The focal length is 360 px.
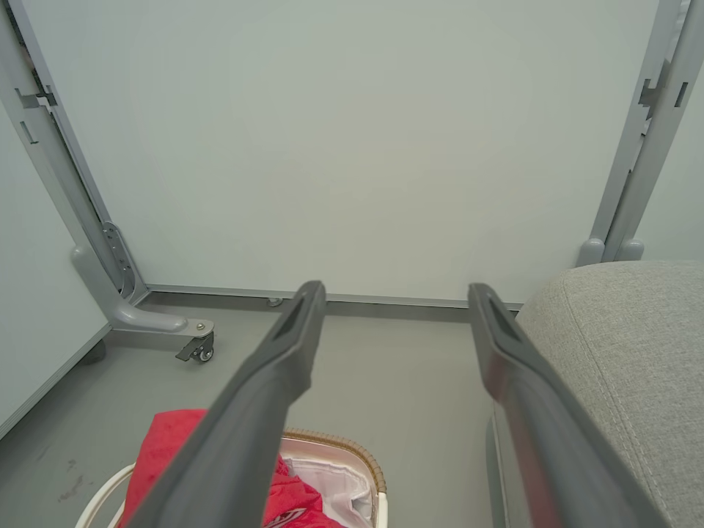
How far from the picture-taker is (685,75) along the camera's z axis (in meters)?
0.462

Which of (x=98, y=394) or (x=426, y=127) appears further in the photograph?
(x=98, y=394)

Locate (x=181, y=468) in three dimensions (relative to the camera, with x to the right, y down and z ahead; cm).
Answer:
(-2.8, 3.3, 6.0)

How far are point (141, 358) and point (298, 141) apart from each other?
1.862 ft

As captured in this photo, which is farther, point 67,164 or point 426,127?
point 67,164

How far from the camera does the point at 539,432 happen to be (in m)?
0.064

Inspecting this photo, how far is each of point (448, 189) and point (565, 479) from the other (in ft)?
1.992

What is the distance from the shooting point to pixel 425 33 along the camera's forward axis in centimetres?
50.6

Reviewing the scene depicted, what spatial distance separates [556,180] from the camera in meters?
0.578

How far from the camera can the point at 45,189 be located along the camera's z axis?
62.1 cm

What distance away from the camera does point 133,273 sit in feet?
2.809

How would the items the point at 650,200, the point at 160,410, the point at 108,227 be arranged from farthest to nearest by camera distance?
the point at 108,227 → the point at 160,410 → the point at 650,200

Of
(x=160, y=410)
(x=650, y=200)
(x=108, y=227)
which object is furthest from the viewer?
(x=108, y=227)

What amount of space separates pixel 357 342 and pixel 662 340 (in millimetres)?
571

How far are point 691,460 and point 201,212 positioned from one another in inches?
30.72

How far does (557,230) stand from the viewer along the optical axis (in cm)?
62.2

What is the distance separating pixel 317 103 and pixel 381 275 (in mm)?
348

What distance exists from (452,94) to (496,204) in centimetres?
20.1

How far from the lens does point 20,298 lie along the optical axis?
1.948 ft

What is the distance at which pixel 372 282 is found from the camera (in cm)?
76.2

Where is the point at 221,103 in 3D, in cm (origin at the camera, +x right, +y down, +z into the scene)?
(-21.7, -27.0, 61.8)

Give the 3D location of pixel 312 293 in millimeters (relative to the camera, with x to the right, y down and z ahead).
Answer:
(-11, 8, 102)

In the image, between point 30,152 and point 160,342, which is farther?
point 160,342
